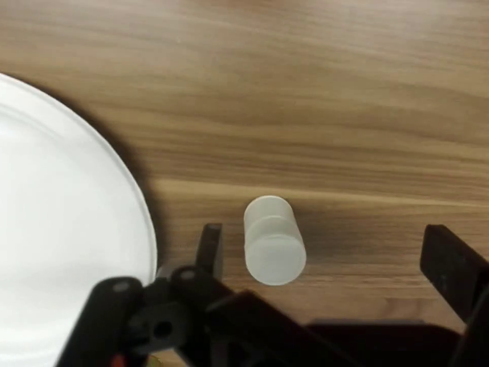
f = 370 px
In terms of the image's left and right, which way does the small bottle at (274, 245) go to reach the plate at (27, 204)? left
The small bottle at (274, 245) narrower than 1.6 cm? no
